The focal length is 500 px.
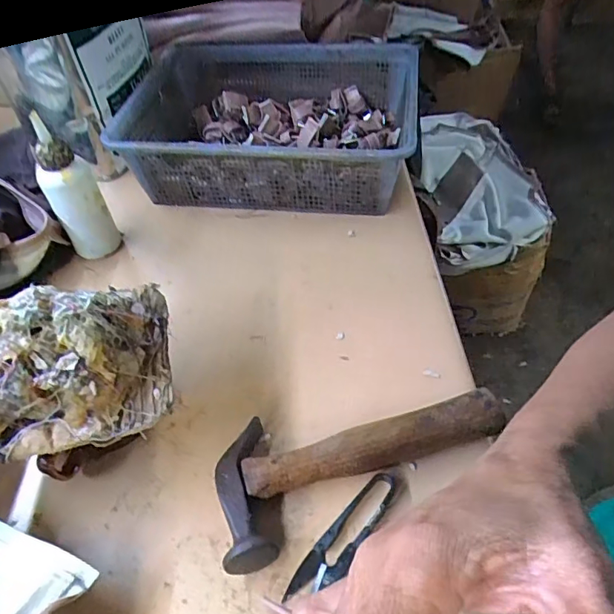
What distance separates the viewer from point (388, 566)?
0.14 meters

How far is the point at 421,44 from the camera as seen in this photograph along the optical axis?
1603 millimetres

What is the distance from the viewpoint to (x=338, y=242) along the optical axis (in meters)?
0.50

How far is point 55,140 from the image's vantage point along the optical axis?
0.42 metres

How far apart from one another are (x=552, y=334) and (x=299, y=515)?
117.5 centimetres

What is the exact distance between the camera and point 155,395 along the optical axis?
31.6 centimetres

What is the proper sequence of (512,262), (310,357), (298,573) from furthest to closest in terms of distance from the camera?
(512,262) > (310,357) > (298,573)

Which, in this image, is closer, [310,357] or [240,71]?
[310,357]

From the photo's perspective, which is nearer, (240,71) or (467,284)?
(240,71)

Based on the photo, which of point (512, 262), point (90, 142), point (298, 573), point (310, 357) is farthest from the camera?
point (512, 262)

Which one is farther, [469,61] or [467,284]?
[469,61]

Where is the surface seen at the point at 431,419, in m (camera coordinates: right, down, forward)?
(0.086, 0.077, 0.345)

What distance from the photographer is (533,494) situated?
0.15 metres

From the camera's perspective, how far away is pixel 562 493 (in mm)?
153

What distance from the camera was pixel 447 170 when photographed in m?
1.16

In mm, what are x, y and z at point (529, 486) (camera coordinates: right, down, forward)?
(70, 56, 158)

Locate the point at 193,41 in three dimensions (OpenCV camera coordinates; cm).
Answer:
(-13.7, -31.8, 60.0)

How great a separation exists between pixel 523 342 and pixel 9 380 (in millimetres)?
1256

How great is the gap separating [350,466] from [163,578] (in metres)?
0.14

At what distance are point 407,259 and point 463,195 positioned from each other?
0.71 meters

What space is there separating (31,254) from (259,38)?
362 millimetres

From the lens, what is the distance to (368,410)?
387 millimetres

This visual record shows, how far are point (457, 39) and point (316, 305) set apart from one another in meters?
1.51
